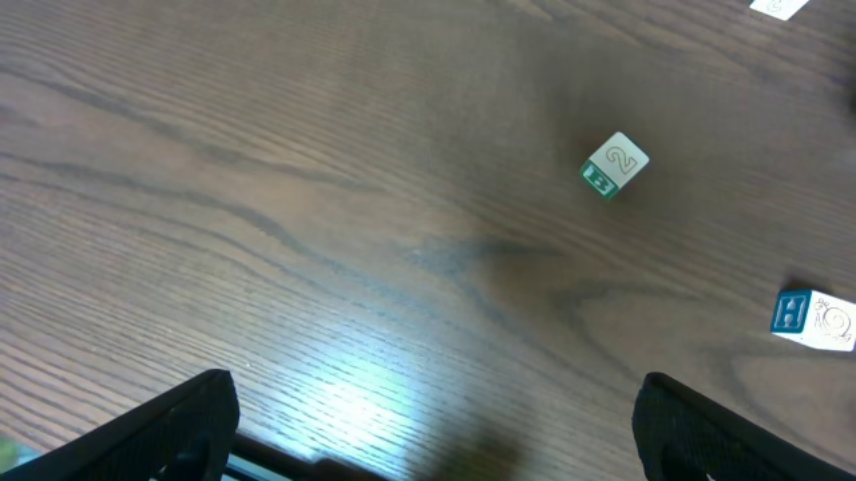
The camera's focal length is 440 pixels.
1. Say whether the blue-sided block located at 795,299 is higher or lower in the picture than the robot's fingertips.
Higher.
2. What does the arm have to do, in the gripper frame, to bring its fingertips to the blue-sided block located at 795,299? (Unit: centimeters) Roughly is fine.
Right 24 cm, down 9 cm, forward 17 cm.
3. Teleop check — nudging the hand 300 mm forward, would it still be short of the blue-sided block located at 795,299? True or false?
False.
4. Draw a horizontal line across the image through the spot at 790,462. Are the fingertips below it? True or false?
False.
